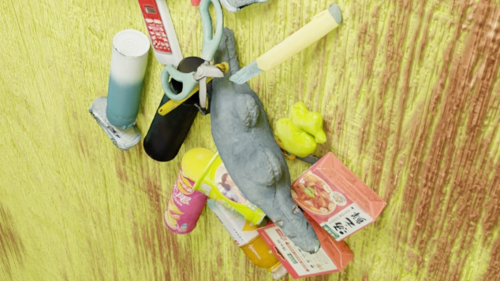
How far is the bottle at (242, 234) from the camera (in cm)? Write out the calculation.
Edge pixels: (219, 201), (279, 279)
Physical size across the line of sight ≈ 17.4 cm
Size in pixels = √((279 - 219)² + (279 - 201)²) = 98 px
Focal length ≈ 720 px
Distance from the camera = focal length × physical size / size in pixels = 720 × 17.4 / 98 = 127.8 cm
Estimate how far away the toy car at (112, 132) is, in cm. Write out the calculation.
Edge pixels: (92, 102), (135, 145)
Physical size across the line of sight ≈ 12.0 cm
Size in pixels = √((135 - 92)² + (145 - 102)²) = 61 px
Distance from the camera = focal length × physical size / size in pixels = 720 × 12.0 / 61 = 141.6 cm
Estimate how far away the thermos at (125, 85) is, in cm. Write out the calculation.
Edge pixels: (133, 29), (122, 128)
Physical size across the line of sight ≈ 17.9 cm
Size in pixels = √((133 - 122)² + (128 - 29)²) = 100 px
Distance from the camera = focal length × physical size / size in pixels = 720 × 17.9 / 100 = 128.9 cm
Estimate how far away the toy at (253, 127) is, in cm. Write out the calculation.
Edge pixels: (224, 29), (314, 253)
Physical size across the line of sight ≈ 36.4 cm
Size in pixels = √((314 - 224)² + (253 - 29)²) = 241 px
Distance from the camera = focal length × physical size / size in pixels = 720 × 36.4 / 241 = 108.7 cm
